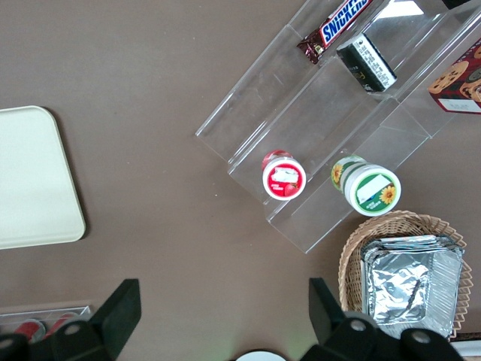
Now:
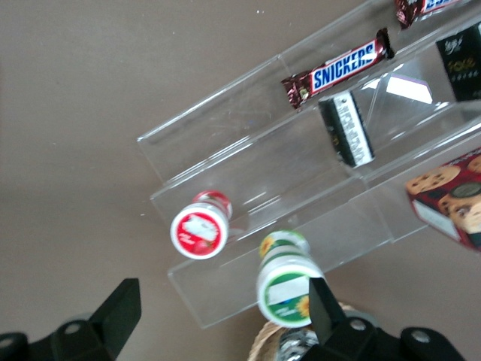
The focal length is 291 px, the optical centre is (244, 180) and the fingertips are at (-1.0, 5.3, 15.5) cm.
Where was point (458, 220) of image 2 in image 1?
[478, 97]
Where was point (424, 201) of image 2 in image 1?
[447, 95]
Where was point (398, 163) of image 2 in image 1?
[418, 75]
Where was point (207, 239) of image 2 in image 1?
[292, 182]
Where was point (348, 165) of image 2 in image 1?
[377, 92]
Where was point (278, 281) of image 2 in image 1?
[362, 185]
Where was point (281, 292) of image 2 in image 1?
[366, 191]
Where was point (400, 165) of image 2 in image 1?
[420, 76]
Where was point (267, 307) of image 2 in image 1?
[360, 205]
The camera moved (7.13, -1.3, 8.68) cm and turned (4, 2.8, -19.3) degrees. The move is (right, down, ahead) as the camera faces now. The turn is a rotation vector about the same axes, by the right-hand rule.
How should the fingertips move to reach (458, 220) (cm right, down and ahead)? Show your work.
Match in image 1: (478, 97)
Lens distortion: small
Without the rotation = (478, 97) rotated by (-4, -2.8, 19.3) degrees = (464, 196)
Parallax in y = 196 - 220 = -24 px
Pixels from centre = 196 - 180 = 16 px
Depth = (focal length · move down - pixels from centre · move ahead) / parallax = (291 · (-1.3) - 16 · 8.68) / (-24) = (-378.3 - 138.88) / (-24) = -517.18 / (-24) = 21.5 cm
Right of the camera ≈ 16.0 cm
Down from the camera ≈ 3.0 cm
Offset = (right, down, depth) - fingertips = (16.0, 3.0, 21.5) - (-1.0, 5.3, 15.5) = (17.0, -2.3, 6.0) cm
Would the fingertips close on that exact spot? no
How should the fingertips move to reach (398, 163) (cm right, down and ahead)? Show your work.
Match in image 1: (418, 75)
Lens distortion: small, but there's too little parallax to triangulate reliably
Estimated depth ≈ 28.3 cm
Right of the camera ≈ 15.2 cm
Down from the camera ≈ -1.7 cm
Offset = (right, down, depth) - fingertips = (15.2, -1.7, 28.3) - (-1.0, 5.3, 15.5) = (16.2, -7.0, 12.8) cm
Would the fingertips close on that exact spot? no
